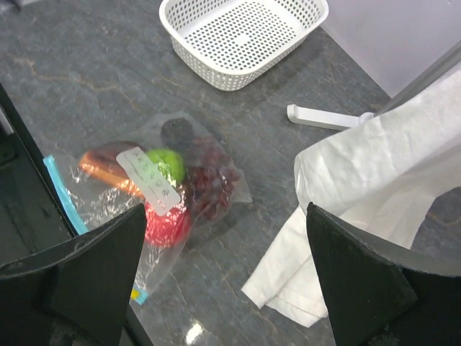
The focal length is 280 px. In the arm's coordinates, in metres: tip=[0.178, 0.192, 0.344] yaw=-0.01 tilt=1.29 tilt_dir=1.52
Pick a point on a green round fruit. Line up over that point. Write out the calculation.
Green round fruit: pixel (168, 160)
Going straight down, the gripper lands at: (194, 271)
Error right in the image ≈ -0.047 m
Error up in the image ≈ 0.143 m
Image right, in the arm's axes = (cos(yaw), sin(yaw)) = (cos(-0.01), sin(-0.01)) = (1.000, -0.010)
Image up, in the arm's axes = (-sin(yaw), cos(yaw)) = (0.010, 1.000)
Move = error right * image right + error up * image up = -0.047 * (1.000, -0.010) + 0.143 * (0.010, 1.000) = (-0.046, 0.143) m
Target = tip + move = (0.178, 0.192) + (-0.046, 0.143) = (0.132, 0.335) m
Distance to move = sqrt((-0.046)^2 + 0.143^2) = 0.150 m
Lined up before moving (within 0.02 m)? 0.150 >= 0.02, so no
